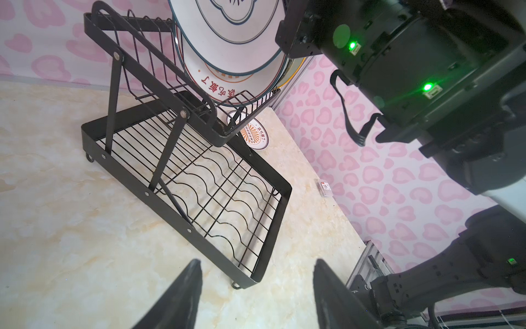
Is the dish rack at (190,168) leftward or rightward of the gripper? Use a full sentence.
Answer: In this image, the dish rack at (190,168) sits on the gripper's left.
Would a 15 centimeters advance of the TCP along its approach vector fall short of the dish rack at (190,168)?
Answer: yes
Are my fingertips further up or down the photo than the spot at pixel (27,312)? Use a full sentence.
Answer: In the photo, the fingertips appear further up.
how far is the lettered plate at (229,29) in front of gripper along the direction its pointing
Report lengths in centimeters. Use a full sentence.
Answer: The approach depth from the fingertips to the lettered plate at (229,29) is about 25.7 centimeters.
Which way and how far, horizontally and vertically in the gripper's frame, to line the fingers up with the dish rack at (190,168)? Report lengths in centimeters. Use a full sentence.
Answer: In gripper coordinates, pointing the fingers straight at the dish rack at (190,168) calls for a shift of 15.4 centimeters to the left and 12.1 centimeters down.
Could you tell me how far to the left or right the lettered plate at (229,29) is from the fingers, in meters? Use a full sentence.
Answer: In the left-right direction, the lettered plate at (229,29) is displaced from the claw by 0.035 meters to the left.
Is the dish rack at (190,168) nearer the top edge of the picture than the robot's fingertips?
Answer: Yes.
